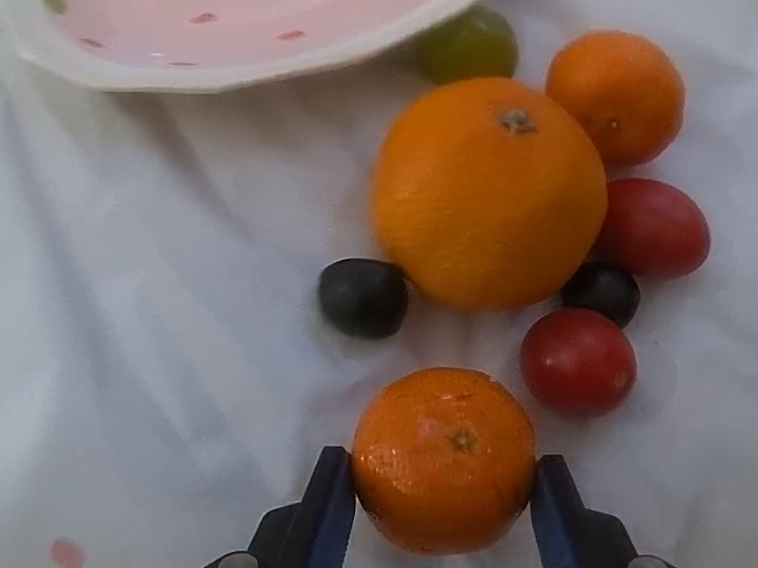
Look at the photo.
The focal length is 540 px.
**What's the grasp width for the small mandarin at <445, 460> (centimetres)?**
3.9 cm

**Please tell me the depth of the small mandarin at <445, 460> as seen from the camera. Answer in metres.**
0.104 m

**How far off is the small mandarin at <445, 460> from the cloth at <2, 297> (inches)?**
5.2 in

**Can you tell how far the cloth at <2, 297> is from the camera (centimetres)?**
11.5 cm

